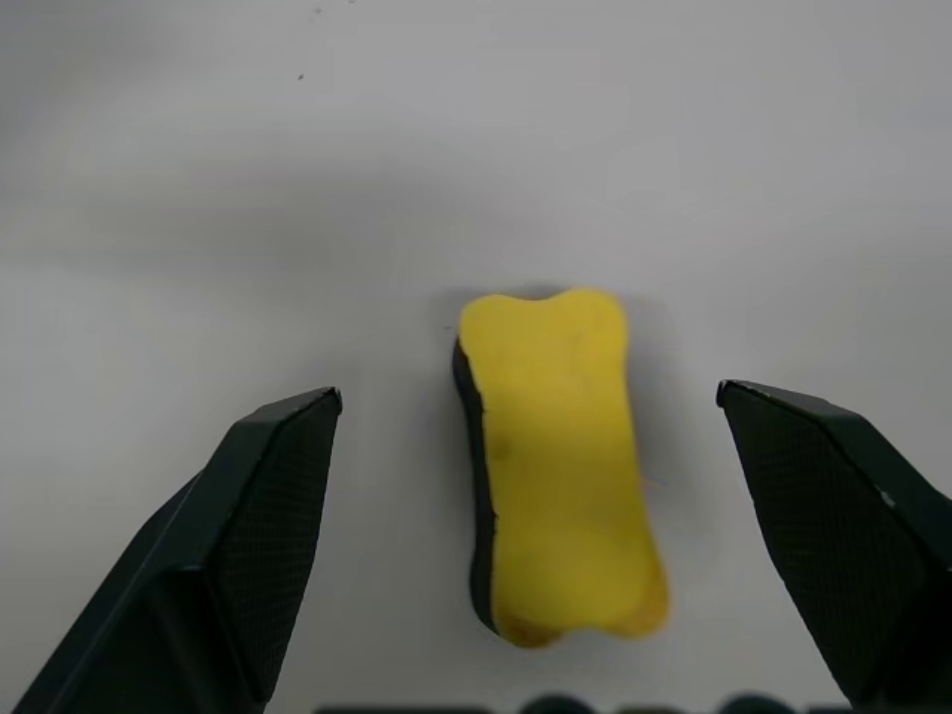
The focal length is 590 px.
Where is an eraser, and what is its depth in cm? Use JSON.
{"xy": [558, 463], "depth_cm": 11.5}
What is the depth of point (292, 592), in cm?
7.8
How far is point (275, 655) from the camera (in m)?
0.073
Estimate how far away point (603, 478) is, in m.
0.115
